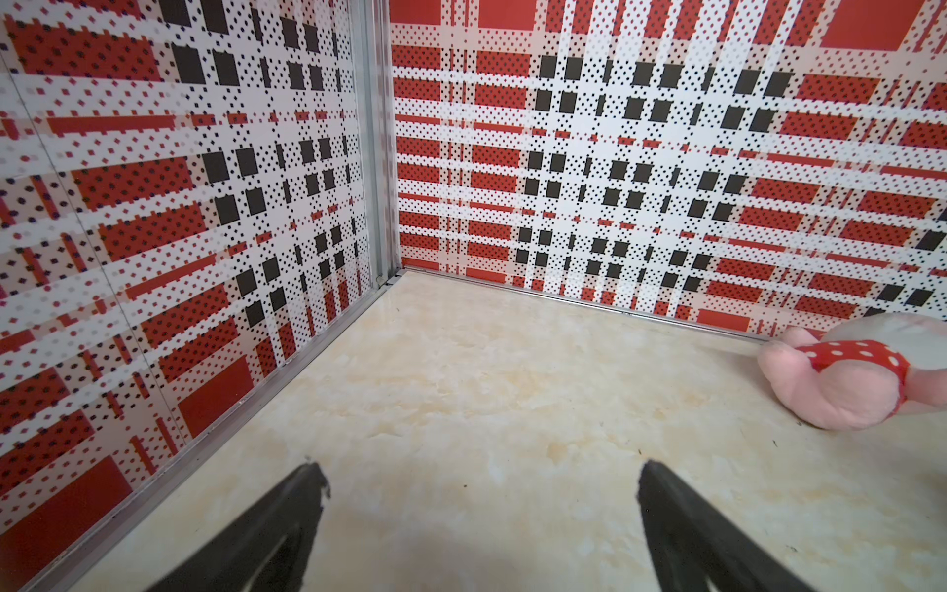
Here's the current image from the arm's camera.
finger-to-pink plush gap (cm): 34.7
